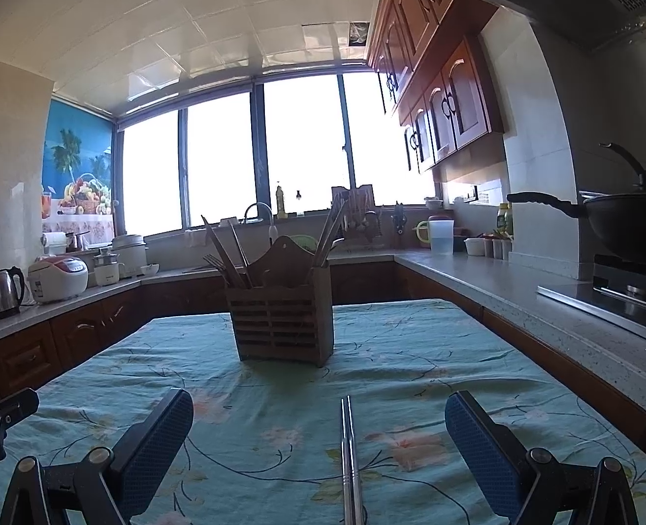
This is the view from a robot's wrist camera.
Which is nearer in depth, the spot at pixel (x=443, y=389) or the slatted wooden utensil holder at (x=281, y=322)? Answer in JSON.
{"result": "spot at pixel (x=443, y=389)"}
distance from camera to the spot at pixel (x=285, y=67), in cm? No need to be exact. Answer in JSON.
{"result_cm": 221}
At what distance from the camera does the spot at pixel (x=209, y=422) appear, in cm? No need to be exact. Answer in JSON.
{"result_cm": 27}
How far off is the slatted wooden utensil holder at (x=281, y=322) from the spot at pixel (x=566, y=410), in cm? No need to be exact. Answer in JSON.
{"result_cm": 36}
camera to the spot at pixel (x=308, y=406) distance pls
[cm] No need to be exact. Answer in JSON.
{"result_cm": 29}
